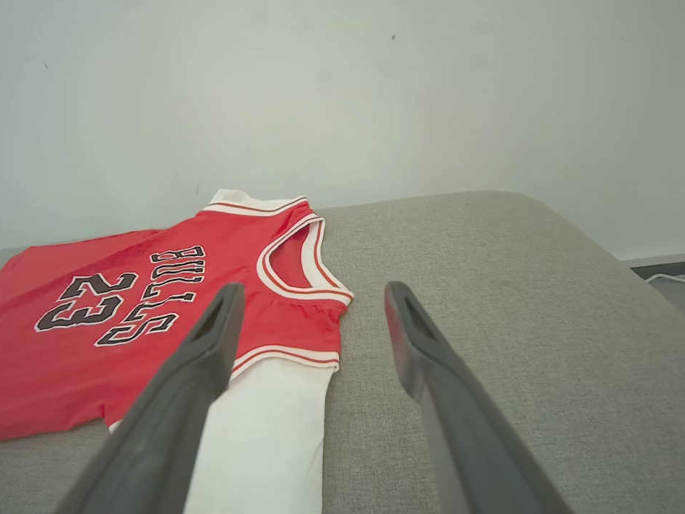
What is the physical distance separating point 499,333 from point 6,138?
0.834m

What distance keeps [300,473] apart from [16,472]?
0.629 feet

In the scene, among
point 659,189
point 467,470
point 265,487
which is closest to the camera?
point 467,470

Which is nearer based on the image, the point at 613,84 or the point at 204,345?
the point at 204,345

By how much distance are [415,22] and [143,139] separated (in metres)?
0.490

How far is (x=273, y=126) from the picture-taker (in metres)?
0.608

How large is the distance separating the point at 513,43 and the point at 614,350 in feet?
1.661

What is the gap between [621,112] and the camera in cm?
62.4

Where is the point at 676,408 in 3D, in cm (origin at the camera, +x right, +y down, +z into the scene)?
(20.8, 9.4, 22.2)

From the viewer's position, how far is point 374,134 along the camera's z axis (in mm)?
623

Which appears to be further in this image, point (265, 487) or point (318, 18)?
point (318, 18)

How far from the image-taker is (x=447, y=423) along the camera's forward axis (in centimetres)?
7.0

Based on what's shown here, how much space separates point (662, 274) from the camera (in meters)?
0.818

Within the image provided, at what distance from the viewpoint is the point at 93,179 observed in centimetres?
63.9

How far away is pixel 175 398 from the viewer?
68 millimetres

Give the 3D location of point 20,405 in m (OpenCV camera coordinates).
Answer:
(-0.228, 0.106, 0.235)

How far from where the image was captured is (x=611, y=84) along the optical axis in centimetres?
59.9
